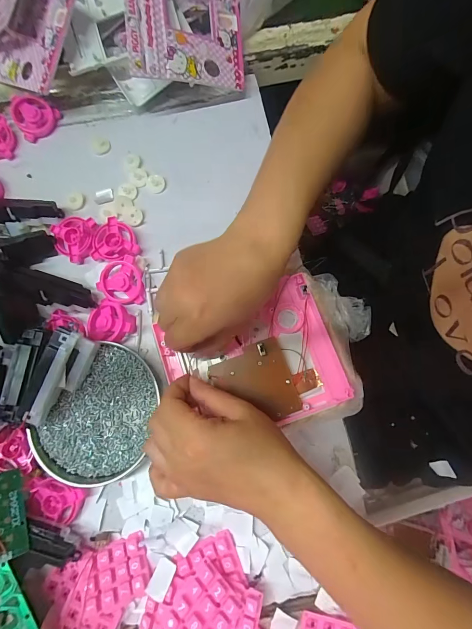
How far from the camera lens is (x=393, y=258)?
0.389m

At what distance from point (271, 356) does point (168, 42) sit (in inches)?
14.64

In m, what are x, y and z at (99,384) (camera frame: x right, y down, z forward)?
(-0.145, 0.074, 0.334)

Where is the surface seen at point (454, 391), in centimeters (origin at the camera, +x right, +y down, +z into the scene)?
(26.2, 9.2, 38.0)

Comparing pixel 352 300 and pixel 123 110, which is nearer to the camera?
pixel 352 300

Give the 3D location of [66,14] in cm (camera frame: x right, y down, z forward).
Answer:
(-19.0, -33.5, 34.2)

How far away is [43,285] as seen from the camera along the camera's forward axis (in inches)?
13.40

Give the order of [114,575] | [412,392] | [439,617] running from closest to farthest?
[439,617] < [114,575] < [412,392]

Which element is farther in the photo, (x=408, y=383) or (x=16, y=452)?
(x=408, y=383)

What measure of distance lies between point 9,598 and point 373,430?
39.3cm

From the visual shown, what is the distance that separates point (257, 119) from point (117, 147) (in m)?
0.190

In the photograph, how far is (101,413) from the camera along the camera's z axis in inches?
13.12

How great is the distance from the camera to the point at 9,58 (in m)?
0.383

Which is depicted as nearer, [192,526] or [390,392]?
[192,526]

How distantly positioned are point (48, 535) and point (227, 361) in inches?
9.01

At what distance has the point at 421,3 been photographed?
0.246m

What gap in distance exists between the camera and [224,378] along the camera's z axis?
310 millimetres

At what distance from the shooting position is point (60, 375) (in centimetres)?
30.3

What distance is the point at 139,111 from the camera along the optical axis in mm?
411

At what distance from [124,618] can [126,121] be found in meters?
0.557

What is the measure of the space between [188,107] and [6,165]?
250 mm

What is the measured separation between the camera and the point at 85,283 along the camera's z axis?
0.370 metres

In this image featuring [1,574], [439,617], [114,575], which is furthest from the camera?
[114,575]
